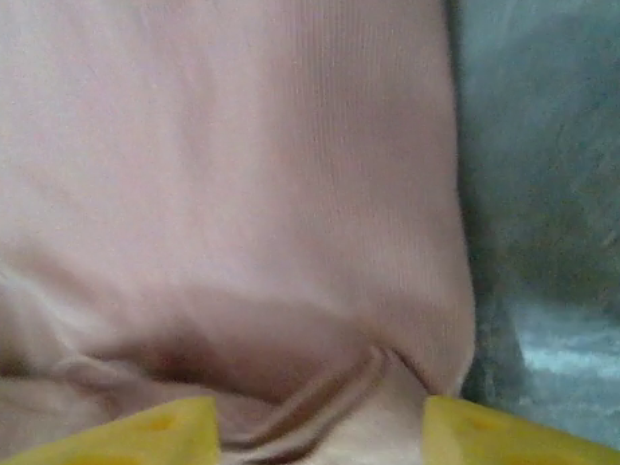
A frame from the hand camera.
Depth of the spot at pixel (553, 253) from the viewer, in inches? 3.7in.
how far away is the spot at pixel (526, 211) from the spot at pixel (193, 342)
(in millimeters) 114mm.
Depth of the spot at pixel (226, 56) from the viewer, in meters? 0.107m.
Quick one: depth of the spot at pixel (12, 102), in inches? 6.4in.
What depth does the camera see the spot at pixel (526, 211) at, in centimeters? 9.2cm.
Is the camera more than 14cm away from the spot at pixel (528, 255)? No.
